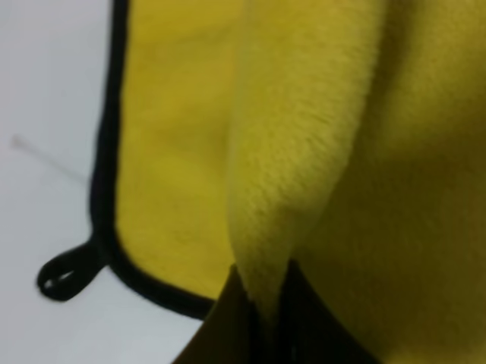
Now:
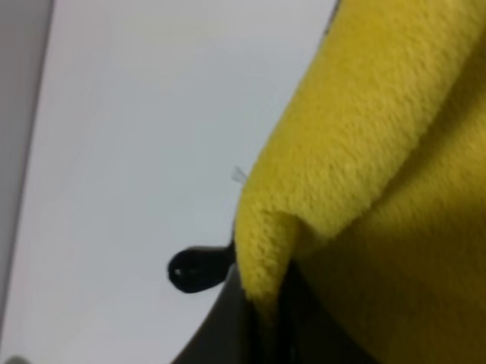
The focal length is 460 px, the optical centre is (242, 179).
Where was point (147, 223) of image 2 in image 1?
out of view
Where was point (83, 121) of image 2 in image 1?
out of view
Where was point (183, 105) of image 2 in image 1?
out of view
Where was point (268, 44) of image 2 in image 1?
[45, 19]
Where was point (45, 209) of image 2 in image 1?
out of view
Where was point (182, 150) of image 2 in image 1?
out of view
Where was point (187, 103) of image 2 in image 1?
out of view
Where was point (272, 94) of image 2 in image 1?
[55, 66]
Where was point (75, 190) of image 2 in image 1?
out of view
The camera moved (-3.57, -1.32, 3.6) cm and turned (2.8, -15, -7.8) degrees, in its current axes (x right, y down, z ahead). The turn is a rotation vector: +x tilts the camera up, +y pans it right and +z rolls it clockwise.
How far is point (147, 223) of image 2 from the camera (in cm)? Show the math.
Same point in image 1: out of view, so can't triangulate
Depth by eye: about 26.2 cm
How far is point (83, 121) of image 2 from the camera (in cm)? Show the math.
Same point in image 1: out of view, so can't triangulate
Depth by eye: about 31.0 cm
